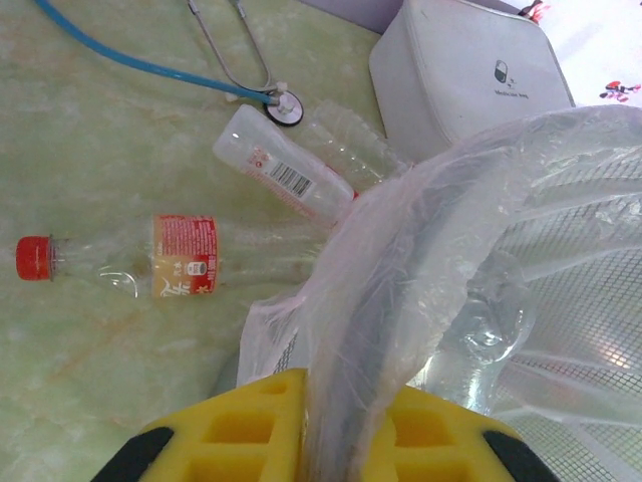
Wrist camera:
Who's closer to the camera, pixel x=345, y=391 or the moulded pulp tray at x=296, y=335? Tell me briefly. This image doesn't seem to have a moulded pulp tray in it.
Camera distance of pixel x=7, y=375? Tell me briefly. Looking through the camera, pixel x=7, y=375 is about 26.5 cm away.
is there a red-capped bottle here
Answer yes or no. yes
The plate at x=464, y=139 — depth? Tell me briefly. I can't find the plate in this picture.
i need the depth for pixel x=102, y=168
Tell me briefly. In this image, the depth of pixel x=102, y=168 is roughly 33.5 cm.
